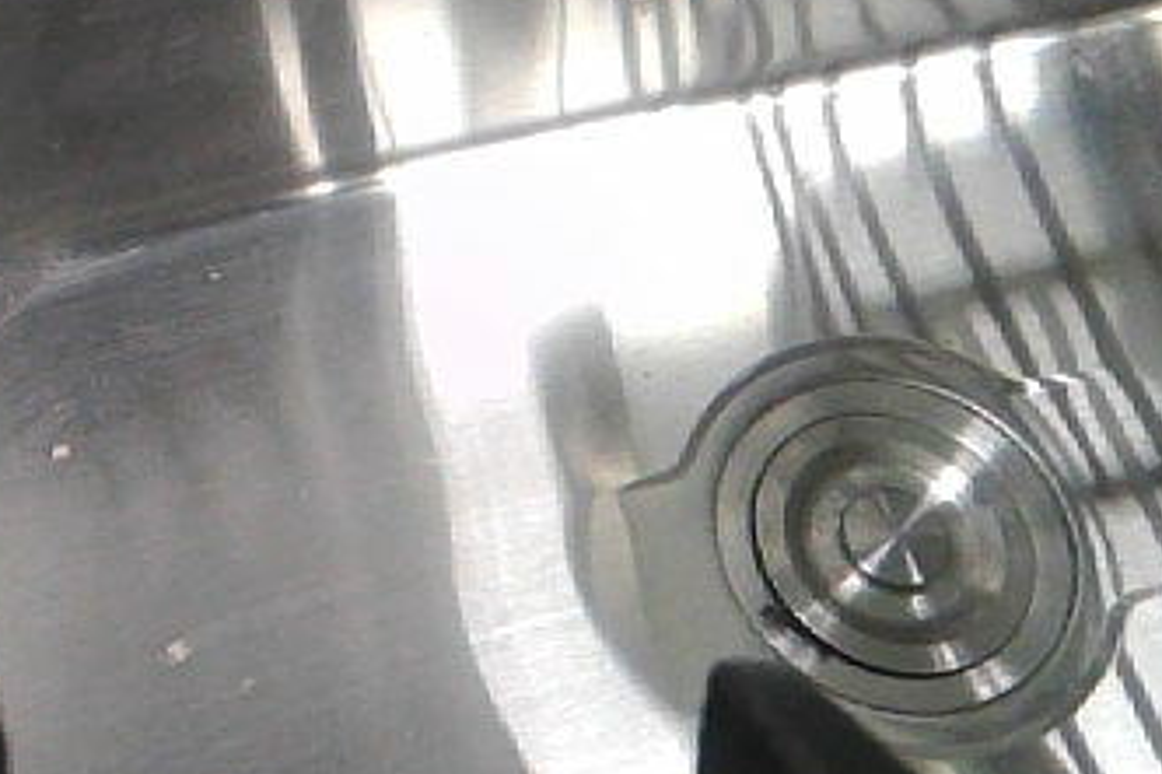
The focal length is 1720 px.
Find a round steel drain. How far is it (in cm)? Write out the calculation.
Pixel: (904, 537)
Edges: (794, 356), (1023, 734)
Apparent span = √((1023 − 794)² + (734 − 356)²) = 442 px
True span ≈ 12.9 cm
Distance from the camera = focal length × true span ÷ apparent span = 1720 × 12.9 ÷ 442 = 50.2 cm
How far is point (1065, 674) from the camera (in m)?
0.51
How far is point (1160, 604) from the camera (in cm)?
52.2
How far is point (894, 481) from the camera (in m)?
0.53
